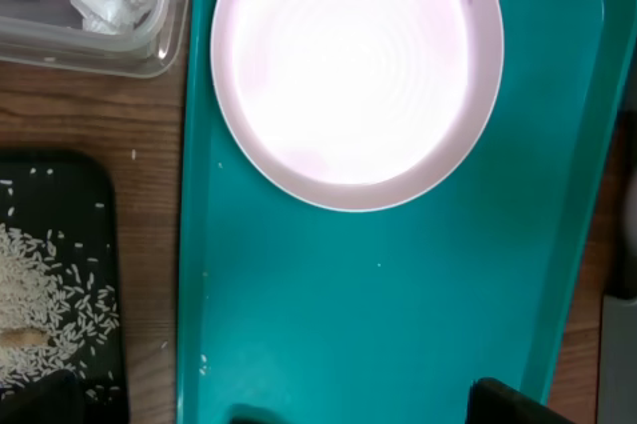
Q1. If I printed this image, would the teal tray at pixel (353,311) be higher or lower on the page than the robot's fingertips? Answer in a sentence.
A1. The teal tray at pixel (353,311) is higher in the image.

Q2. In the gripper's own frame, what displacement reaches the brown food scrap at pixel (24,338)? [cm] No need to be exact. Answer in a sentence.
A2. Shift 16 centimeters to the left, 11 centimeters down and 15 centimeters forward.

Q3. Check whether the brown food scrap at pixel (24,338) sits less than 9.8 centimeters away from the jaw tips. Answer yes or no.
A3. no

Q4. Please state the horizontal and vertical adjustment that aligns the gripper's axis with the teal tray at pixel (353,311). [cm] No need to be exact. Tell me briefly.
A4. You'd move 6 centimeters to the right and 12 centimeters down.

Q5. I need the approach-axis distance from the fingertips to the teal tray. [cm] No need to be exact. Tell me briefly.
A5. 19 centimeters more.

